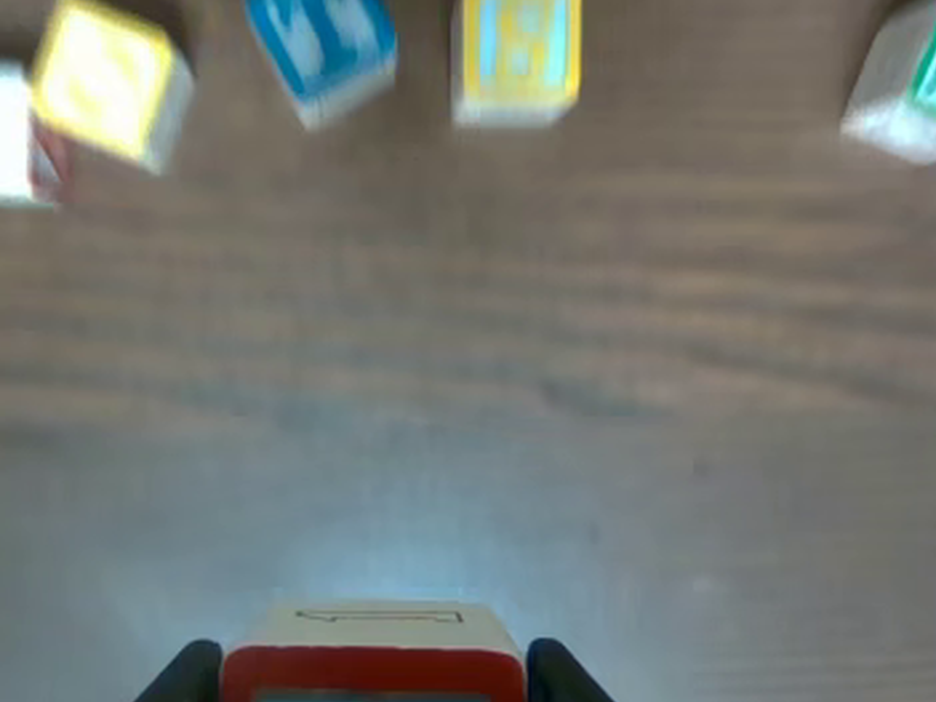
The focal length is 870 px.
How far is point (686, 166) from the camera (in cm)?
25.2
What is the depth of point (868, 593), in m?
0.27
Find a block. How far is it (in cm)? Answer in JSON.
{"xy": [318, 20], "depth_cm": 21.8}
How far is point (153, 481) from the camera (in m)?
0.26
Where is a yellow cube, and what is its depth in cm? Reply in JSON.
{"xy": [113, 78], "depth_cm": 21.9}
